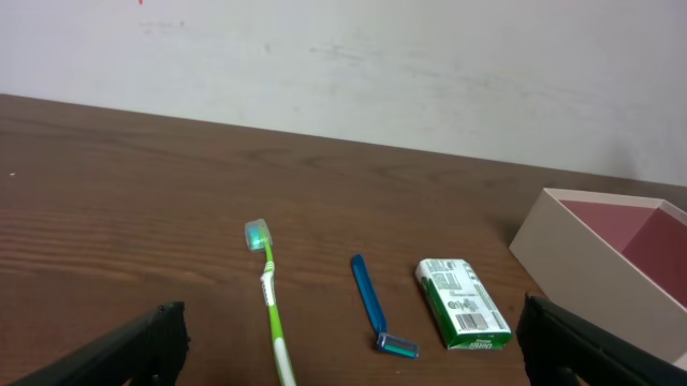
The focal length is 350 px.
Which direction, right or left, would you tug the green packet at pixel <473, 326> to get it nearer the middle of the image?
[a] right
[b] left
b
If the green toothbrush at pixel <259, 239> were knocked directly away from the green packet at pixel <473, 326>, would it slide toward the right or left edge of the picture?
[a] left
[b] right
a
